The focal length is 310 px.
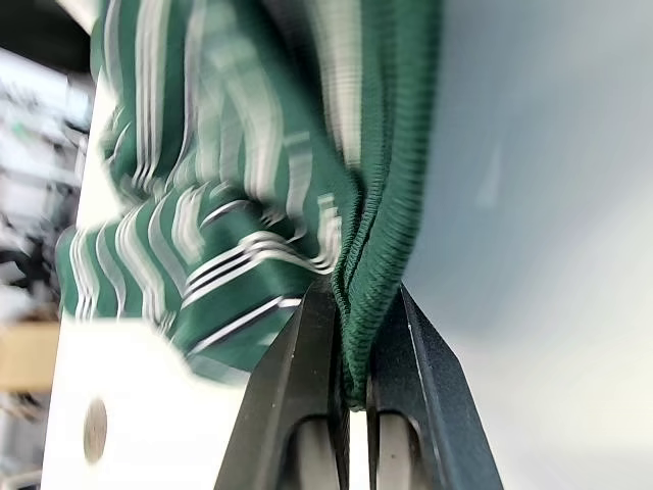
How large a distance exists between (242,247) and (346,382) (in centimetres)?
6.5

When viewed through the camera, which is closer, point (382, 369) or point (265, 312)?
point (382, 369)

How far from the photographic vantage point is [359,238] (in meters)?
0.069

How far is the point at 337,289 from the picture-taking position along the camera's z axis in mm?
69

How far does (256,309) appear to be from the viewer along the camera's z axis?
0.334 feet

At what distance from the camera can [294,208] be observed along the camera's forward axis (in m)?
0.106

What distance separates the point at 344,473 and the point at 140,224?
171mm

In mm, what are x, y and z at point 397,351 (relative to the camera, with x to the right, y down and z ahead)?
(12, 18, 62)

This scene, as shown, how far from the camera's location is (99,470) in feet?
0.910

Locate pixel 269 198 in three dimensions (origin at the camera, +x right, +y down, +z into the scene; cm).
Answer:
(-2.4, -2.3, 11.1)

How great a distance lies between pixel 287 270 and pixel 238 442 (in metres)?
0.055

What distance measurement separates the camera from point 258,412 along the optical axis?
0.056 m

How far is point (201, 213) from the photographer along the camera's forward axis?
129 mm

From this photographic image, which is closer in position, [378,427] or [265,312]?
[378,427]

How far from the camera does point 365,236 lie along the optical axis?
6.8 cm

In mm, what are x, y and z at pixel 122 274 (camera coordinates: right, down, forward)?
(-136, 7, 198)

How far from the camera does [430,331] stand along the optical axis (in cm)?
6.5

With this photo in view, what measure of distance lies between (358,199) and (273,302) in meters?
0.046

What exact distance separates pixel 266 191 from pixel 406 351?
77 millimetres
